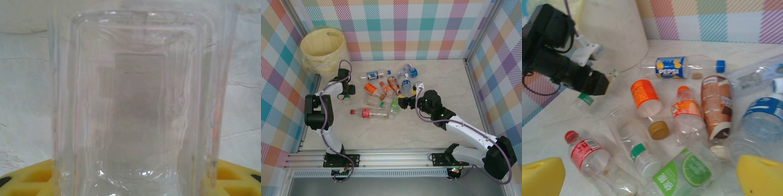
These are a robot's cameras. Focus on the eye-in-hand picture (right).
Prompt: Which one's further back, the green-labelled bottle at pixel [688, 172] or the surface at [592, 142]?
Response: the surface at [592, 142]

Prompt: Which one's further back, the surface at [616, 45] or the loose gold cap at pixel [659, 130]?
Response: the surface at [616, 45]

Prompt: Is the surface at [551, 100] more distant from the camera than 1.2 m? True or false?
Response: false

